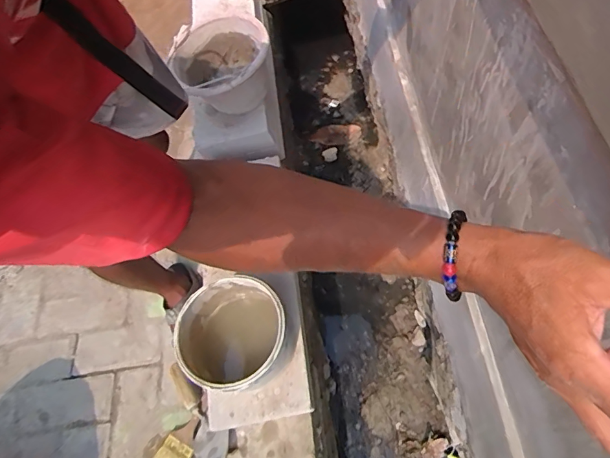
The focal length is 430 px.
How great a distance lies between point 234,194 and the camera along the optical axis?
0.33 m

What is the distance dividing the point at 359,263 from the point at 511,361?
1.455ft

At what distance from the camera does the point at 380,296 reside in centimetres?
135.6

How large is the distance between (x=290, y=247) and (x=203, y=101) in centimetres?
91.7

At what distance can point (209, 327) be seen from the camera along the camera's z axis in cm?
85.3

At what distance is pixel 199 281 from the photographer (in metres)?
1.11

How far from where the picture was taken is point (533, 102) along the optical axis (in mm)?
422

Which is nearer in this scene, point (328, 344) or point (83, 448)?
point (83, 448)

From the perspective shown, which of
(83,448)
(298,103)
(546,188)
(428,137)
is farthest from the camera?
(298,103)

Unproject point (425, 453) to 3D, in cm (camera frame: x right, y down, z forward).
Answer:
(32.3, 58.9, 114.6)

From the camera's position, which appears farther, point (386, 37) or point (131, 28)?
point (386, 37)

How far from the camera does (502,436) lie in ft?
2.15

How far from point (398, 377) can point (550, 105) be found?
1.00 m

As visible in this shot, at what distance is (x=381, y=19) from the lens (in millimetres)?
1074

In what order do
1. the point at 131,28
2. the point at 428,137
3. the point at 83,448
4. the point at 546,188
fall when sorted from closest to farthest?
the point at 546,188 < the point at 131,28 < the point at 428,137 < the point at 83,448

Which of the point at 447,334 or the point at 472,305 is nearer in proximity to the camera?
the point at 472,305

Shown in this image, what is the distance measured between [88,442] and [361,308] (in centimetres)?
74.8

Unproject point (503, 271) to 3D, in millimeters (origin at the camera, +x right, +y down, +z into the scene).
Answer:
(114, 24, 238)

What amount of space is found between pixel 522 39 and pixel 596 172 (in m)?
0.18

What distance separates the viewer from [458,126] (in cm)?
66.3

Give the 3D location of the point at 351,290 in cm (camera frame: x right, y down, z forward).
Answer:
(15.2, 19.3, 137.4)

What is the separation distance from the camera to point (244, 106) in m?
1.09

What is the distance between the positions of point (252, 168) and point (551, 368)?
0.792 ft
